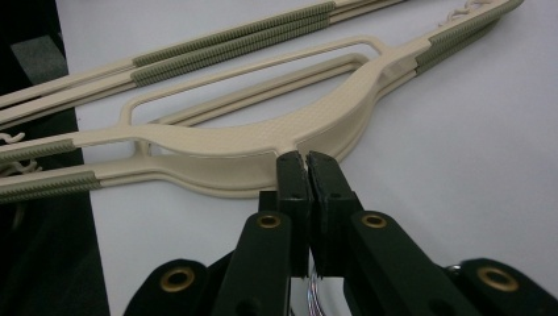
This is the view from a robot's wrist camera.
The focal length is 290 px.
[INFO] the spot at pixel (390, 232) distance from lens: 66 millimetres
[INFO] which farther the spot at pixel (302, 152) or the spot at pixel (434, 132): the spot at pixel (434, 132)
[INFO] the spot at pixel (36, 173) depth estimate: 162 millimetres
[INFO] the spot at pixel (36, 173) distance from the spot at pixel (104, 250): 69 millimetres
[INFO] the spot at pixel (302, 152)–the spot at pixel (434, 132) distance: 84 millimetres
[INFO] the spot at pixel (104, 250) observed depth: 138 millimetres
